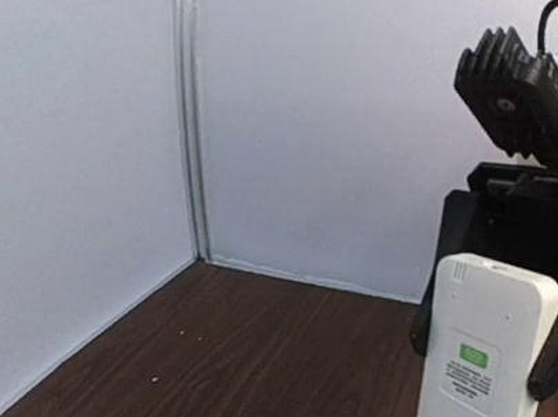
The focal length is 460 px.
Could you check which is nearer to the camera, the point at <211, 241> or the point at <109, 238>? The point at <109, 238> is closer to the camera.
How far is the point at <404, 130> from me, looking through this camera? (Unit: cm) Approximately 73 cm.
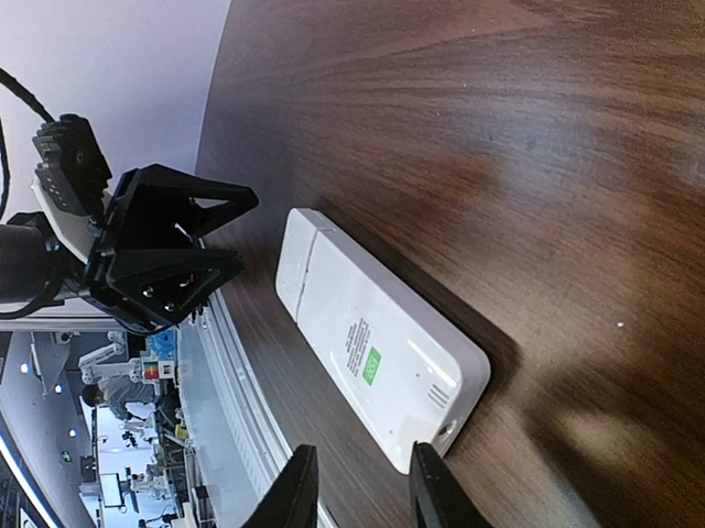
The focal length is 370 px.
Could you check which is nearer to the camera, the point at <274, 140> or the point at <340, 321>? The point at <340, 321> is closer to the camera.
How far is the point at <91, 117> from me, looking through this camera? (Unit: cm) Approximately 52 cm.
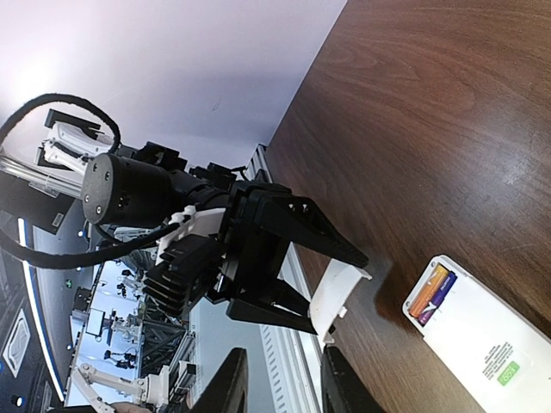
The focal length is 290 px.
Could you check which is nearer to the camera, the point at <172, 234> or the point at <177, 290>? The point at <177, 290> is closer to the camera.
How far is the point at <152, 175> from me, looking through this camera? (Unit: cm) Approximately 22 cm.
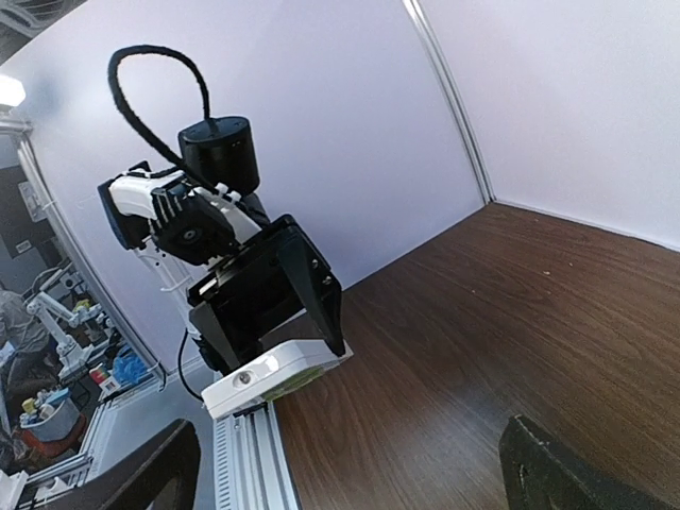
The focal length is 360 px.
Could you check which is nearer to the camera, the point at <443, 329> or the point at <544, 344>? The point at <544, 344> is closer to the camera.
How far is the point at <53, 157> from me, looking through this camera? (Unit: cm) Approximately 63 cm.
